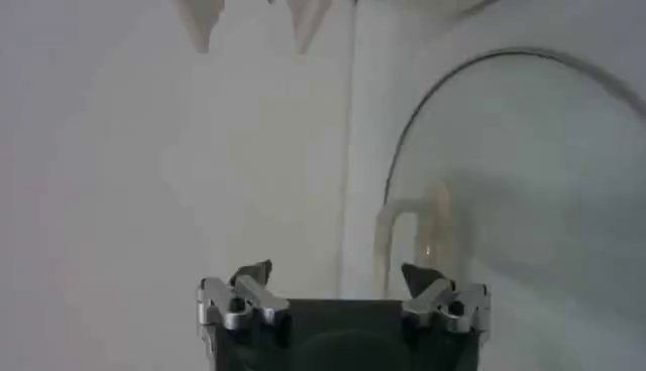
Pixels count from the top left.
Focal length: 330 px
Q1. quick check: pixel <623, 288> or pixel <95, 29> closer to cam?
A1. pixel <623, 288>

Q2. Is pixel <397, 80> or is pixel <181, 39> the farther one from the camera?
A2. pixel <181, 39>

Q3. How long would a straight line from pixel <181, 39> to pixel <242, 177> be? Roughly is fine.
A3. 216 mm

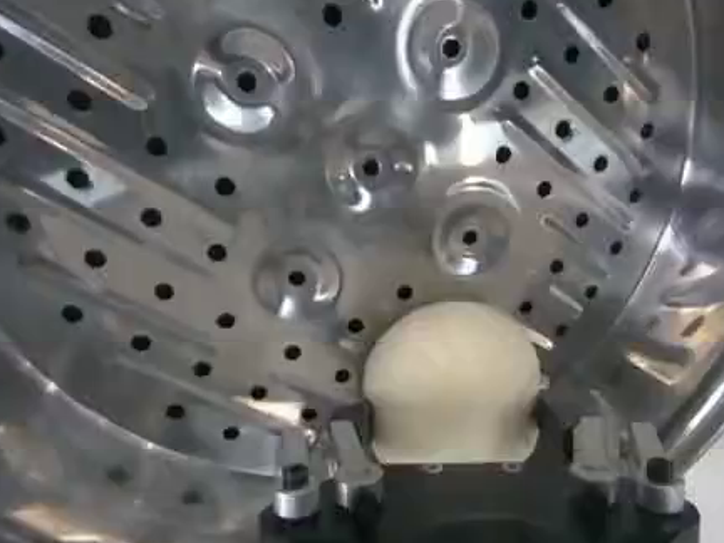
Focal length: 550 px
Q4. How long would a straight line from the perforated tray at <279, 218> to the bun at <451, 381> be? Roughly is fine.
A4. 86 mm

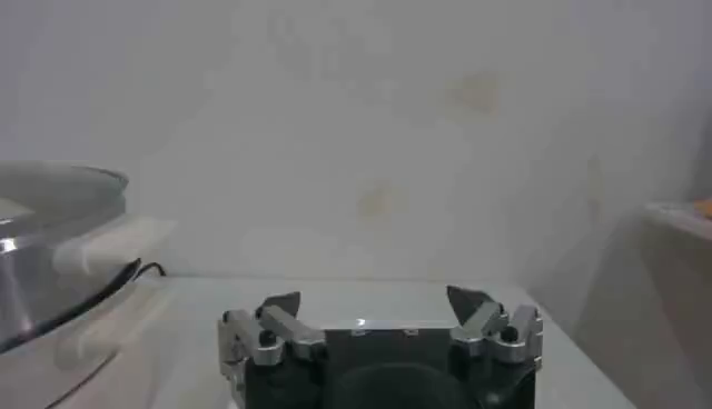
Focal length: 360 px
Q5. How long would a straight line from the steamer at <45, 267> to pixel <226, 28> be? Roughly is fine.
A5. 431 mm

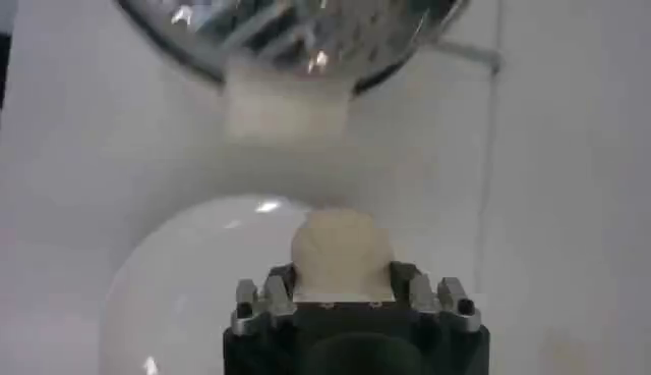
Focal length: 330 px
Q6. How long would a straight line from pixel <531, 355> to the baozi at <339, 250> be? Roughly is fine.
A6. 485 mm

